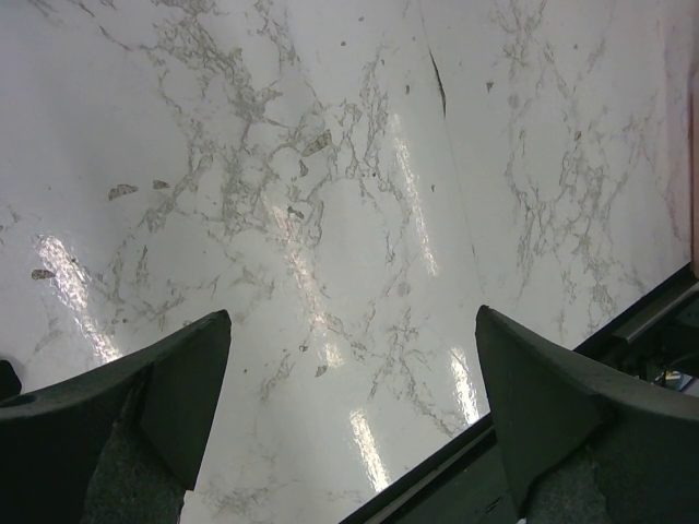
(1) the depth at point [245, 183] in meters? No need to be exact. Leave out the unit.
Solution: 0.28
(2) What is the depth value of point [95, 210] in meters? No need to be exact. Leave out the unit.
Solution: 0.24
(3) Compute the norm of the vector from point [163, 359] to point [245, 183]. Report lengths in meters. No need to be exact. Leave out the unit.
Solution: 0.20
(4) Tell me whether point [434, 304] is closer to the camera than point [245, 192]. Yes or no?
Solution: no
